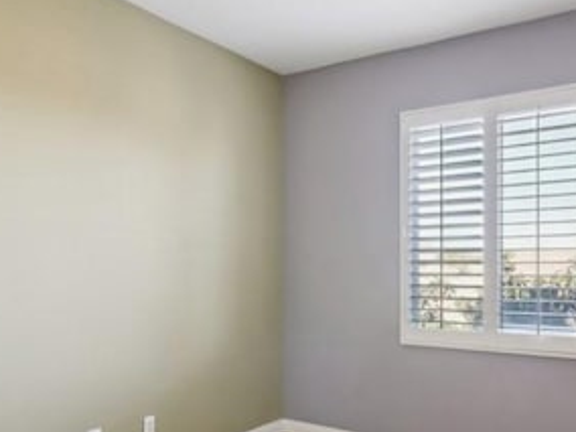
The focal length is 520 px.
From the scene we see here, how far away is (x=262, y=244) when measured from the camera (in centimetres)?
406

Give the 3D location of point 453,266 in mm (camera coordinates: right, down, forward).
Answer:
(1081, 328, 3221)

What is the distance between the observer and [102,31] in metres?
3.23

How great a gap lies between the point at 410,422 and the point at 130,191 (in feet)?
7.48

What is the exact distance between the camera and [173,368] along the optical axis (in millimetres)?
3381

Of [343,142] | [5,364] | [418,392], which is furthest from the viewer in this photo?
[343,142]

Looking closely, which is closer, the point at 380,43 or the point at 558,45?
the point at 558,45

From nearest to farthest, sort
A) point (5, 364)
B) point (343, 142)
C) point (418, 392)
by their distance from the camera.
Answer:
point (5, 364), point (418, 392), point (343, 142)

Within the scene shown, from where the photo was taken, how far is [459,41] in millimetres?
3372

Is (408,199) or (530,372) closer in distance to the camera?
(530,372)

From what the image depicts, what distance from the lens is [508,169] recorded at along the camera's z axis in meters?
3.01

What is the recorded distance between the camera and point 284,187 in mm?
4240

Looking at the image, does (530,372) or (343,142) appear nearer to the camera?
(530,372)

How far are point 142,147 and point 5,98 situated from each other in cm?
72

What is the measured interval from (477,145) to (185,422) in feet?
8.41

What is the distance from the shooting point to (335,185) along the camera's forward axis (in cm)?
393

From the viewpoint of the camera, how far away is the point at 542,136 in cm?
289

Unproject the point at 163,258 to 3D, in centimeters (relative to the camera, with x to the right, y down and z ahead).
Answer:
(-72, 28, 341)

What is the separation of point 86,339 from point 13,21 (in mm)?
1579

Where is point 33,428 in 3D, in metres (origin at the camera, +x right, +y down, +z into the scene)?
(-1.21, 1.06, 2.75)

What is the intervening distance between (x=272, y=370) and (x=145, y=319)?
118 centimetres

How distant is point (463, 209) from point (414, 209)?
1.23ft

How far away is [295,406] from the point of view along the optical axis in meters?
3.98
